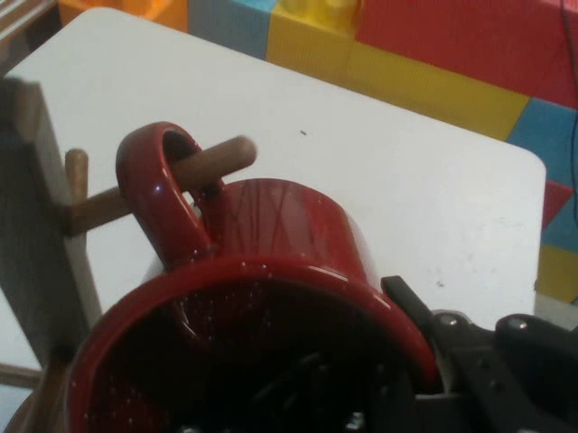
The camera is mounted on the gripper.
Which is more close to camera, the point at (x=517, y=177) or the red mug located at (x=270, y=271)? The red mug located at (x=270, y=271).
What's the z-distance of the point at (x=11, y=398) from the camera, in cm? Approx. 39.2 cm.
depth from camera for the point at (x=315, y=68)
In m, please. Approx. 0.971 m.
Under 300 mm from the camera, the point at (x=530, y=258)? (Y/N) N.
